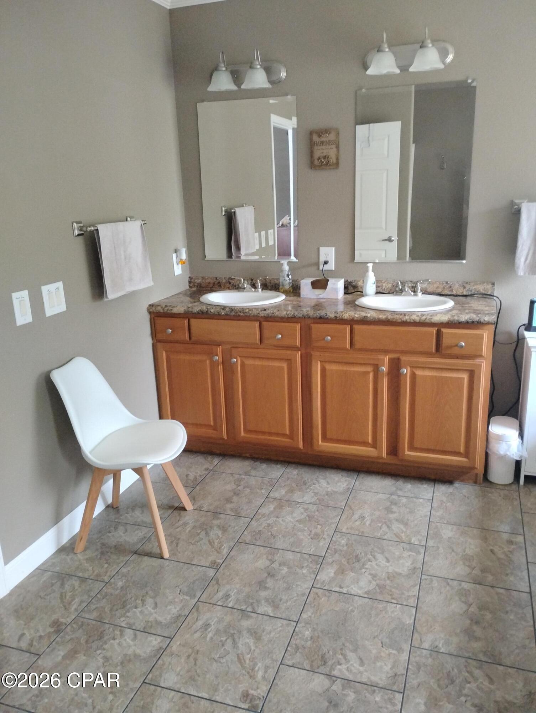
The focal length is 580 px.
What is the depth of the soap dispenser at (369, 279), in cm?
330.1
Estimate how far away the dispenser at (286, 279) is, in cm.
342.5
